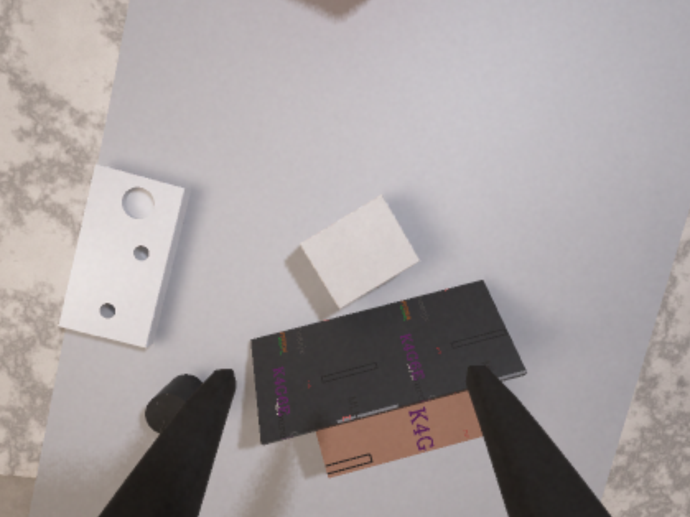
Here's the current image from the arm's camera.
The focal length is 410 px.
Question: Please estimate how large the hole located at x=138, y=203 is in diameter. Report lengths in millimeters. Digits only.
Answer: 21

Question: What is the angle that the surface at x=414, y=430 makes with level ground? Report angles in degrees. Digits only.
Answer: 0

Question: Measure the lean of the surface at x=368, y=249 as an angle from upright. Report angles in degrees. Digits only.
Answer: 90

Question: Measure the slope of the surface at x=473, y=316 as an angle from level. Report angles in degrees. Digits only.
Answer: 38

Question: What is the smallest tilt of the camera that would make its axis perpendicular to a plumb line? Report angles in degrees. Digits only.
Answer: 86

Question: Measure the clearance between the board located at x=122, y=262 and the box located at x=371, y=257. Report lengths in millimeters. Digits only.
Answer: 83

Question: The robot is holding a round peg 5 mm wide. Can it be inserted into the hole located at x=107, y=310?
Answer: yes

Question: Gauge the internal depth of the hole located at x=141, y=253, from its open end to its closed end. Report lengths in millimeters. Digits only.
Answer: 10

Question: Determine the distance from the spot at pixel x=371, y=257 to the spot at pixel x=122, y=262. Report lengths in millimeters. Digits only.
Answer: 166

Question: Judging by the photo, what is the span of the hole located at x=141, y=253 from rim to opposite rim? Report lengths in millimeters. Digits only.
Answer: 10

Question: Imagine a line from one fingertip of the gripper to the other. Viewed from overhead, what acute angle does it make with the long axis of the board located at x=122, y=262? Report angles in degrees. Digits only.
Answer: 74

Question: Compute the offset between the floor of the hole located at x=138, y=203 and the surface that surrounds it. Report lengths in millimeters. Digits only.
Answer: 6

